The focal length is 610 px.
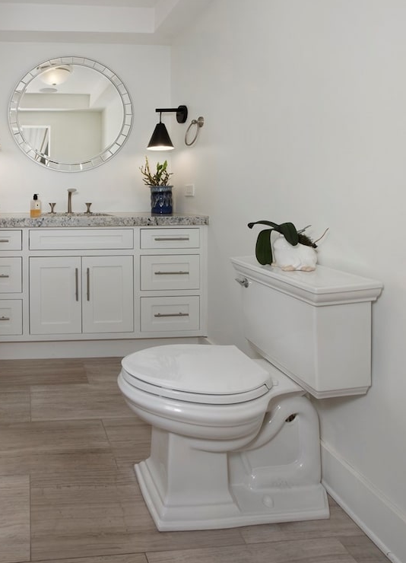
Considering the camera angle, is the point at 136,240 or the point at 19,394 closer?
the point at 19,394

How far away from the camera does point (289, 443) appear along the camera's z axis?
2076 millimetres

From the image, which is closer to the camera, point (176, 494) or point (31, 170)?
point (176, 494)

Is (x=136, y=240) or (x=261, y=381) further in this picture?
(x=136, y=240)

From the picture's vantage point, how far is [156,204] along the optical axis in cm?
416

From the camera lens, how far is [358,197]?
73.9 inches

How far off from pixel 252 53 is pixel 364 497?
1.98 metres

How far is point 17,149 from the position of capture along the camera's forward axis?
13.9 feet

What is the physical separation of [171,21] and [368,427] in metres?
2.92

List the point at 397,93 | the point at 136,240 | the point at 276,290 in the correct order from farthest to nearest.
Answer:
the point at 136,240 → the point at 276,290 → the point at 397,93

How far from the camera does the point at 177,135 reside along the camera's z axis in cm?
430

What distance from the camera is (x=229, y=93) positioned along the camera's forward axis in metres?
3.17

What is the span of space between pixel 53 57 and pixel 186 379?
319cm

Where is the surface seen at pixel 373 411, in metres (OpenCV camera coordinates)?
(0.51, 0.39, 1.84)

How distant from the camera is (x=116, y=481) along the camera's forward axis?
85.4 inches

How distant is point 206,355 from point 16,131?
2.82 m

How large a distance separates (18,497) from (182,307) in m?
1.92

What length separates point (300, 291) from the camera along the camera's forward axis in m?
1.81

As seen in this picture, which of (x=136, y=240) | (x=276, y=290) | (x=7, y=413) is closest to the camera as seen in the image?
(x=276, y=290)

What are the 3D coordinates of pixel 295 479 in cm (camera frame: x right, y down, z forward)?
(31, 66, 204)

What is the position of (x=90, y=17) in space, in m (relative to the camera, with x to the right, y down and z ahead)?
(-0.74, -1.73, 3.96)

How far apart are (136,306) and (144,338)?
0.24 meters

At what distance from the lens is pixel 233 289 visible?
3.29 metres
